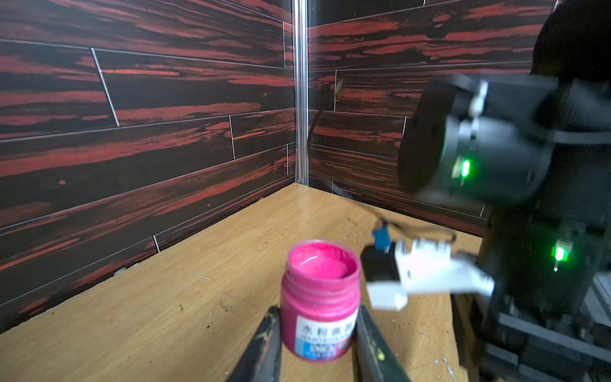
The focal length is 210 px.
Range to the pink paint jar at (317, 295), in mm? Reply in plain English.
The camera sees the pink paint jar at (317, 295) at a depth of 71 millimetres.
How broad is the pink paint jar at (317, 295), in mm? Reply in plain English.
Side to side, the width of the pink paint jar at (317, 295) is about 28 millimetres.
